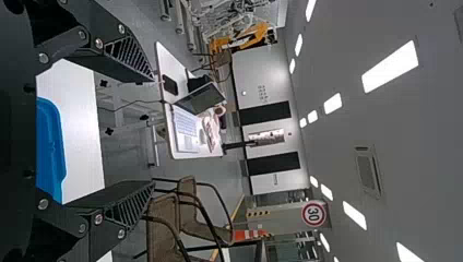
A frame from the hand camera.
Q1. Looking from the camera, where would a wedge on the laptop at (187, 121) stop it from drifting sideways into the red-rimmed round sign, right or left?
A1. right

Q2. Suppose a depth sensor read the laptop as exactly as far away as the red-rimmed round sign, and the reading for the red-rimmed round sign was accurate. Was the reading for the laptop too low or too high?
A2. too high

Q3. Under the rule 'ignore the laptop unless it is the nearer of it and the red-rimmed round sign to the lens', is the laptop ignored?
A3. no

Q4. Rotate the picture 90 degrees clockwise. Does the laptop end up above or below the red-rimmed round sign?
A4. above

